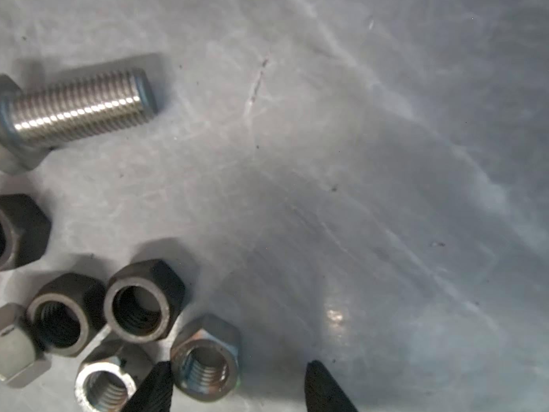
Operator: Centring the black nut at pixel <12, 223> horizontally in the frame: does it need to travel right or left?
Robot: right
Operator: For the silver nut at pixel <208, 342>, the stationary target, which direction must the silver screw be moved horizontally in the image?
Robot: right
Operator: For the silver screw to reach the silver nut at pixel <208, 342>, which vertical direction in the image does it need to move?
Robot: down
